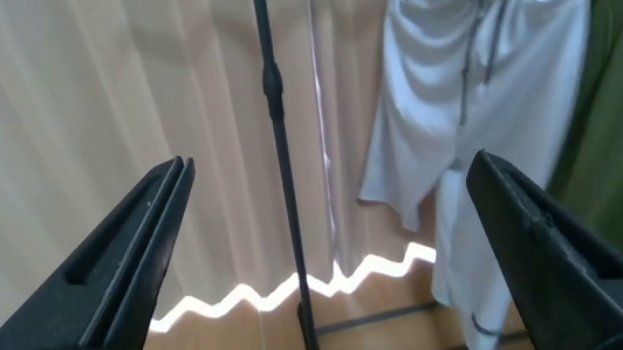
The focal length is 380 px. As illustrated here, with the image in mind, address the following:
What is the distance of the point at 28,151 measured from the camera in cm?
79.6

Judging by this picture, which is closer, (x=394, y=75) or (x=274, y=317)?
(x=394, y=75)

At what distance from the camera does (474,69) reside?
60.1 cm

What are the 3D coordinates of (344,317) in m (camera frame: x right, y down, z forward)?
(0.094, 0.405, 1.071)

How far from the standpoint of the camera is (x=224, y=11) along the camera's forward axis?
0.740 m

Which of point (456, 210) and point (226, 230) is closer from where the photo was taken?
point (456, 210)

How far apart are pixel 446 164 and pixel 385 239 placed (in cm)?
46.5

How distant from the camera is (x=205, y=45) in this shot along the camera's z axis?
764mm

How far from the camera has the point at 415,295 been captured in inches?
44.00

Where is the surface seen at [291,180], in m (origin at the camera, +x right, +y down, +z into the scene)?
(-0.036, 0.009, 0.655)

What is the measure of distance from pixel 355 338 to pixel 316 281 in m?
0.213

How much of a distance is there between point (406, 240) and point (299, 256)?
1.790 ft

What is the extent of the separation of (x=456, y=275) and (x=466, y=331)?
116mm

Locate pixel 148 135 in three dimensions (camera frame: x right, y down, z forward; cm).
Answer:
(-36.4, -8.9, 83.7)

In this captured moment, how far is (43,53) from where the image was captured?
0.709 m

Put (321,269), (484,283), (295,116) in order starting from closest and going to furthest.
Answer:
(484,283)
(295,116)
(321,269)

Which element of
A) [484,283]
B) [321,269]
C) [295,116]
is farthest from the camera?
[321,269]

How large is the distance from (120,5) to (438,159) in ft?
2.214

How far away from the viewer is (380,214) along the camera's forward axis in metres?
1.106

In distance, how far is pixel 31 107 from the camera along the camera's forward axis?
0.750 meters

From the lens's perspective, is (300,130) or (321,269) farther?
(321,269)

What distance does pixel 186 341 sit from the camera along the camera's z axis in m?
1.053

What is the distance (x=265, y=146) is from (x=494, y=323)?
606 mm
